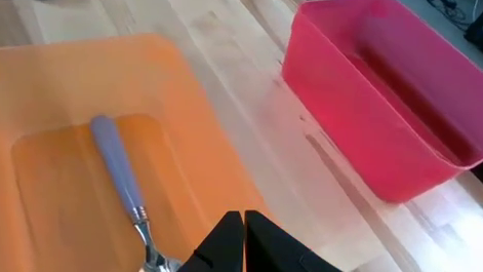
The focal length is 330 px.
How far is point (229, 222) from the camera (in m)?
0.09
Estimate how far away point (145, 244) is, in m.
0.20
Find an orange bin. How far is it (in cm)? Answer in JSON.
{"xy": [54, 243], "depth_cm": 19.9}
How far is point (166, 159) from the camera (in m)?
0.25
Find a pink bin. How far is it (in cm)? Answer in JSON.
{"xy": [416, 116], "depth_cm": 33.3}
